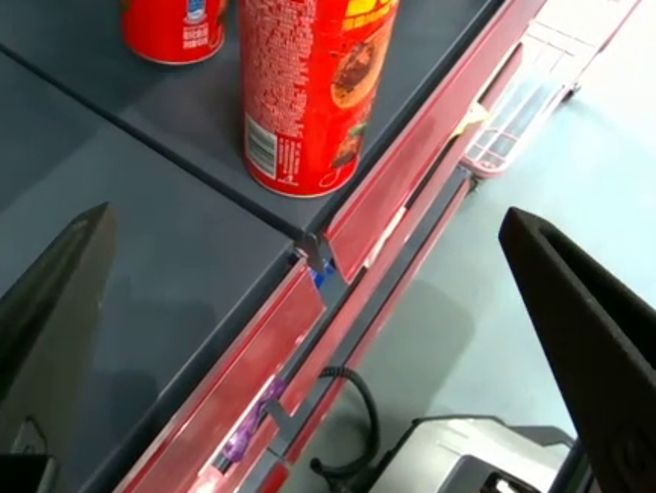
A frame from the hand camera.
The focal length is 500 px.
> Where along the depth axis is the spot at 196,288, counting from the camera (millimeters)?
241 mm
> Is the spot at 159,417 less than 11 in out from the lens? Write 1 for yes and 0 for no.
1
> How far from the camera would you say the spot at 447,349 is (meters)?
1.255 m
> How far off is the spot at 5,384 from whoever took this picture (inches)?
2.7 in
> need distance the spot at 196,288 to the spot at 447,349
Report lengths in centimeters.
109.9 cm
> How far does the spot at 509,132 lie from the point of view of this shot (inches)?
62.5 in
